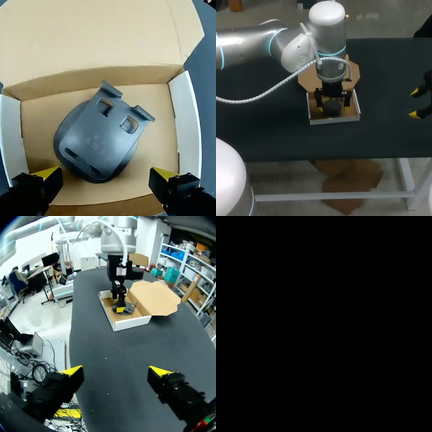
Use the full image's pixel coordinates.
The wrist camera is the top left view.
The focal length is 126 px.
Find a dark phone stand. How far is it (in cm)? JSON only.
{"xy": [99, 140], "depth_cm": 10.9}
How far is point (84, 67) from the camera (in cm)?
9.4
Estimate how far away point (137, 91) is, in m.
0.134
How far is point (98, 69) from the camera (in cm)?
9.9
